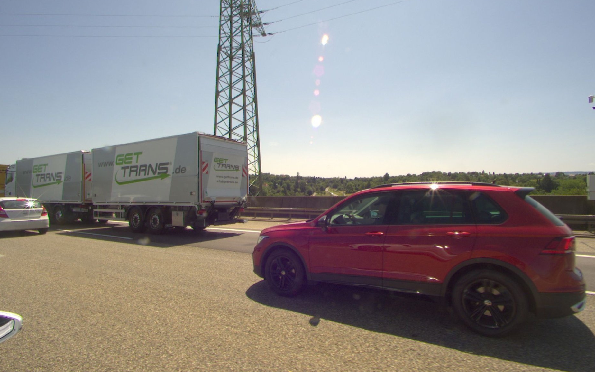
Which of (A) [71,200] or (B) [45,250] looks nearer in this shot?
(B) [45,250]

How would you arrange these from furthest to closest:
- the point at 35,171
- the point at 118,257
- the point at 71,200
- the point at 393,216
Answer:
1. the point at 35,171
2. the point at 71,200
3. the point at 118,257
4. the point at 393,216

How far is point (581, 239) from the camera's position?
3090 millimetres

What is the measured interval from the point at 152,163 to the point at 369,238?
10.9 m

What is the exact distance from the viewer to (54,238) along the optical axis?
1136 centimetres

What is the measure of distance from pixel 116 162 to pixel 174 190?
4.03 m

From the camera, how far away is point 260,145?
57.5 meters

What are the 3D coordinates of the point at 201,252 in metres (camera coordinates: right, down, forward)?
(-2.60, 1.73, 8.55)

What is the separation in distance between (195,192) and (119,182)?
5.14 meters

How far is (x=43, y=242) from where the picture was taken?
1038cm

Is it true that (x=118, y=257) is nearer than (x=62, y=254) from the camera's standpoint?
Yes

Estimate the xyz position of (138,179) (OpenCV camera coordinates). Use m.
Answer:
(-6.50, -0.26, 13.03)

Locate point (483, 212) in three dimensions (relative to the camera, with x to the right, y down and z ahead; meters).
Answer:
(2.07, 0.29, 3.47)

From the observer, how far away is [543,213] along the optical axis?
322 centimetres

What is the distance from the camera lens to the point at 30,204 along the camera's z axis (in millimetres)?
13892

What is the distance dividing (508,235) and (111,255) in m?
8.61

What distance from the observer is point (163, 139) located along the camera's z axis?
12.2 meters

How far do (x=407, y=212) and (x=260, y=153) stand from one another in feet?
178

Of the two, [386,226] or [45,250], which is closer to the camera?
[386,226]

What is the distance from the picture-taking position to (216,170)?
38.8 feet

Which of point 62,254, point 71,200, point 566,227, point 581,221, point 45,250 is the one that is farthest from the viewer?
point 71,200

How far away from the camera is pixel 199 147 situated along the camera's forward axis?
11.1 meters

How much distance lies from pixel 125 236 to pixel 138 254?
4254 millimetres
